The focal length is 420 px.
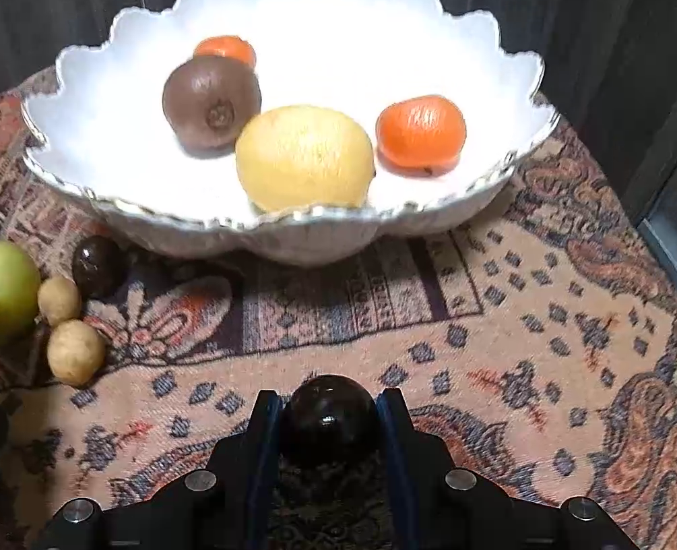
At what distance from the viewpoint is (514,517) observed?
0.208 feet

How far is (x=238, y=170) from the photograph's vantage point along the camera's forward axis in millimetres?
176

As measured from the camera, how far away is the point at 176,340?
6.44 inches

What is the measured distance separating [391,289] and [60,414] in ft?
0.51

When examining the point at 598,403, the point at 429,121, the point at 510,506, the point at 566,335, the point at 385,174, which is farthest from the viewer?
the point at 385,174

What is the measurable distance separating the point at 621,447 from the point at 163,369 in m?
0.20

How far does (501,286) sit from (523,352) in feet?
0.11

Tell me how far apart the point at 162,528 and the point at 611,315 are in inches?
8.15

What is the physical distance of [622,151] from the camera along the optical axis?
0.33m

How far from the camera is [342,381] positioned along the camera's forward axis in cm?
11.2

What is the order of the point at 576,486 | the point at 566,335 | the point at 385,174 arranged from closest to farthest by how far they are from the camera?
the point at 576,486 < the point at 566,335 < the point at 385,174

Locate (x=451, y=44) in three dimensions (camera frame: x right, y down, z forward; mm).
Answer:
(77, -157, 245)

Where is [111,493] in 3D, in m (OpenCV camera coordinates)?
(-0.083, 0.080, 0.121)

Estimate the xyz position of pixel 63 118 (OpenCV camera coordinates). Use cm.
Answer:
(-15.0, -8.8, 18.1)

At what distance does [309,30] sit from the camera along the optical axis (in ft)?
0.94

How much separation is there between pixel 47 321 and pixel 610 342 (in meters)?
0.26

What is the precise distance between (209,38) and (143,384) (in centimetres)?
22.9

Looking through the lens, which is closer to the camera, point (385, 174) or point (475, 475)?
point (475, 475)

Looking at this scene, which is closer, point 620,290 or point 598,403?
point 598,403

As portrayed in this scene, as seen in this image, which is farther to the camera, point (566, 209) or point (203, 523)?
point (566, 209)

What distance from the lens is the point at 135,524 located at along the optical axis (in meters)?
0.06

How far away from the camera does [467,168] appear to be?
200 millimetres

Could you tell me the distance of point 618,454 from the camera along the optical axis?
135 mm
